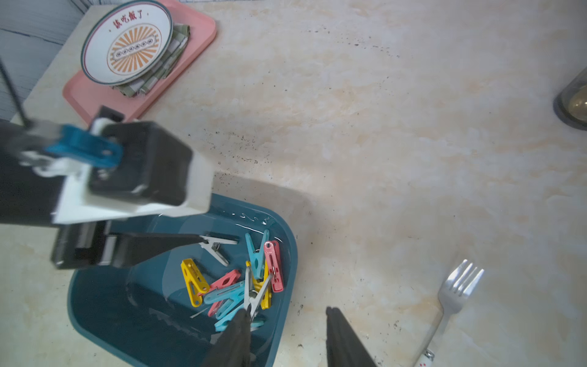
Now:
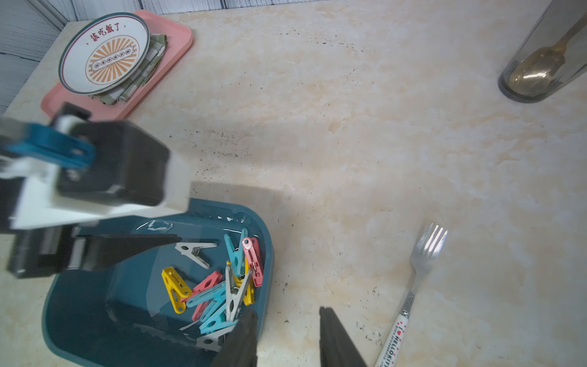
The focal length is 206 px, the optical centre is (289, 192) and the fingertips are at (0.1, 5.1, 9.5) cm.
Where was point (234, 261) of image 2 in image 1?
[254, 262]
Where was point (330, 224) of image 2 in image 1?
[352, 247]
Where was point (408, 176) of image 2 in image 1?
[442, 202]
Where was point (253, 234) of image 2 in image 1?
[275, 237]
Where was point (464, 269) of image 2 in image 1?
[498, 314]
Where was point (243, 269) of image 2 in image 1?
[263, 272]
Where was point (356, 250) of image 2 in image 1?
[379, 278]
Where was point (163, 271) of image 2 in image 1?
[182, 262]
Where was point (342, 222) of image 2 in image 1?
[365, 245]
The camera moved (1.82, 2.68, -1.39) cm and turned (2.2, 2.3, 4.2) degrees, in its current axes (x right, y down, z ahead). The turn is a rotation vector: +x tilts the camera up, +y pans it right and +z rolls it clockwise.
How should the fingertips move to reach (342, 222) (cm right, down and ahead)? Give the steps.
In image 1: (365, 245)
Lens distortion: small
Corrected for the turn = (365, 245) rotated by (-2.2, -2.3, -4.2) degrees = (360, 247)
Disparity in y = 247 - 222 = 25 px
Pixels from centre = 247 - 192 = 55 px
Depth = (focal length · move down - pixels from centre · move ahead) / disparity = (206 · 2.68 - 55 · (-1.39)) / 25 = (552.08 - (-76.45)) / 25 = 628.53 / 25 = 25.1 cm
Right of the camera ≈ 6.5 cm
Down from the camera ≈ 3.4 cm
Offset = (right, down, depth) - fingertips = (6.5, 3.4, 25.1) - (0.1, 5.1, 9.5) = (6.4, -1.7, 15.6) cm
Between the fingers? no
